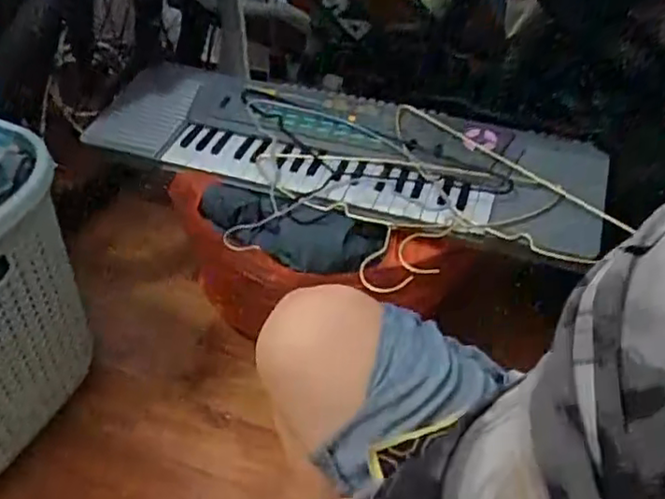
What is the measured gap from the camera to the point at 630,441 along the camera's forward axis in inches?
9.78

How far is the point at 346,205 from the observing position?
798 millimetres

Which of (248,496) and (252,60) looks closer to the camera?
(248,496)

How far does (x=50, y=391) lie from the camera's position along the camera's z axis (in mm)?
821

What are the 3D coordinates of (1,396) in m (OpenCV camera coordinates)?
(-0.386, 0.172, 0.760)

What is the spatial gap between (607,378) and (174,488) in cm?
70.3

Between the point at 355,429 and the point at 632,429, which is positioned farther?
the point at 355,429

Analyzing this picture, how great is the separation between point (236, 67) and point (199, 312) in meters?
0.790

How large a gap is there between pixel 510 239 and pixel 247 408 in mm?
435

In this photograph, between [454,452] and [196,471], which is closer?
[454,452]

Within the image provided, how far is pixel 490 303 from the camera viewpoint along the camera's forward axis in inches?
29.35

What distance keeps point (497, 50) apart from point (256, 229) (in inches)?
21.88

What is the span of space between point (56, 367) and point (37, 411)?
0.057 metres

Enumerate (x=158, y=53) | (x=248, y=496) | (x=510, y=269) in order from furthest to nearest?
(x=158, y=53) > (x=248, y=496) > (x=510, y=269)

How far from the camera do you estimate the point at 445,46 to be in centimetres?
103.8

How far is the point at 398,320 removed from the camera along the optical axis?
50.0 centimetres

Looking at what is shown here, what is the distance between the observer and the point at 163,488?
826 millimetres

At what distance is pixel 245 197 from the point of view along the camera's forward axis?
827 mm

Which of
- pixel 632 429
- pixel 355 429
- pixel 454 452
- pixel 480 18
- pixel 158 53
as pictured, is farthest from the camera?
pixel 158 53

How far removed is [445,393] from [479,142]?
1.551ft

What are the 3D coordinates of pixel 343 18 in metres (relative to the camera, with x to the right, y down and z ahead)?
(0.017, -0.360, 1.014)

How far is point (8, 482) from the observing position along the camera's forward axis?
807mm

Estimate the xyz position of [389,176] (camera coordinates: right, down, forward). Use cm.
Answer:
(7.1, -9.2, 81.9)
